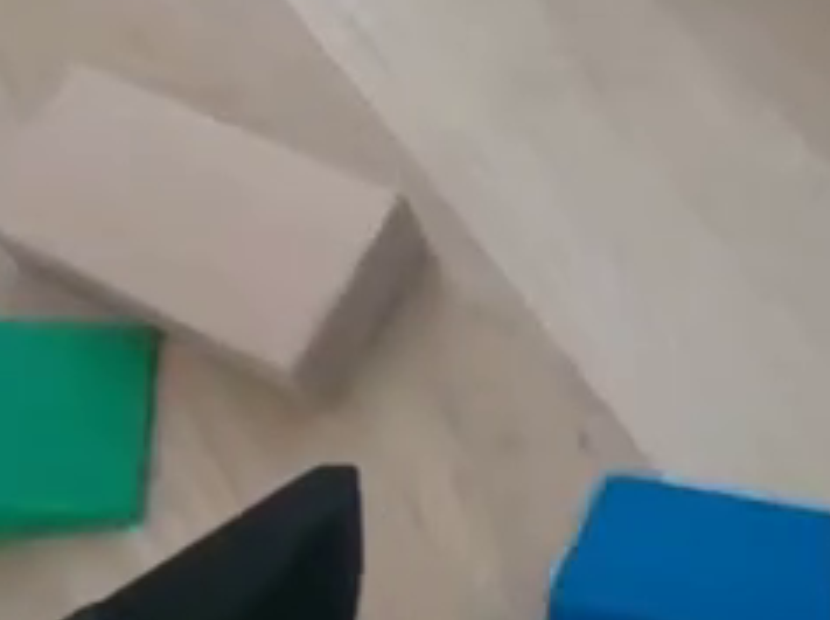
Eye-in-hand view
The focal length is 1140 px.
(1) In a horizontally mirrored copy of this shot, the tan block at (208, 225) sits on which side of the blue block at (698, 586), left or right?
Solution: right
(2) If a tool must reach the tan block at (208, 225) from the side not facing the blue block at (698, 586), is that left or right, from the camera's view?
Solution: left
